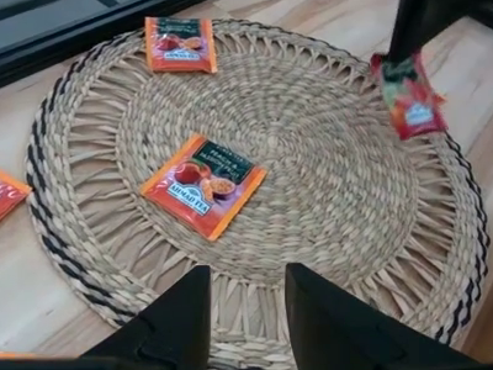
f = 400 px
Which way do you shift the gripper sideways to widen the gap between it and the red tea sachet @ column 180, row 40?
Answer: Right.
If the robot picked up the red tea sachet @ column 180, row 40 and carried it over to the orange sachet @ column 207, row 180, would it move up or down in the image?
Answer: Down.
Along the horizontal axis, is the end effector right of the orange sachet @ column 207, row 180?
Answer: Yes.
Picture the gripper moving 10 inches forward the way it points: would its fingertips end up past the orange sachet @ column 207, row 180?
Answer: Yes.
